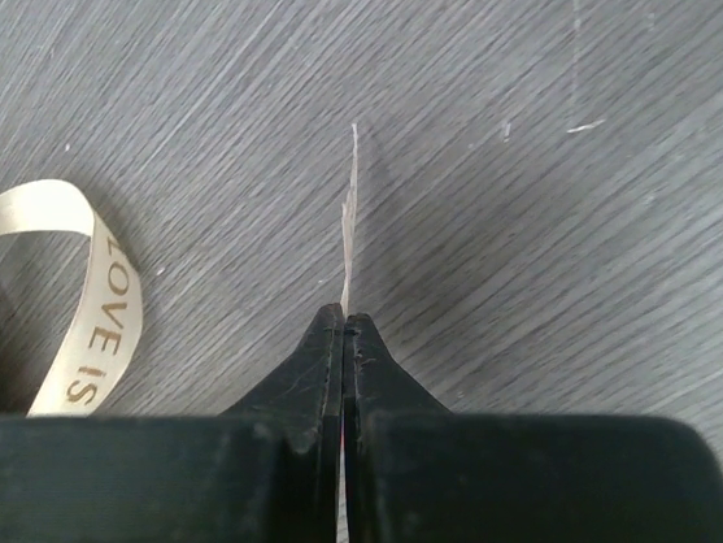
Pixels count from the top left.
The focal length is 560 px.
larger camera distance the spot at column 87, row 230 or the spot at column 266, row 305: The spot at column 87, row 230
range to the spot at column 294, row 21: 16.5 centimeters
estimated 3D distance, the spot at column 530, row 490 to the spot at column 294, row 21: 16.1 centimeters
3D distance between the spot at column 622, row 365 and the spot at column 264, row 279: 10.5 centimeters
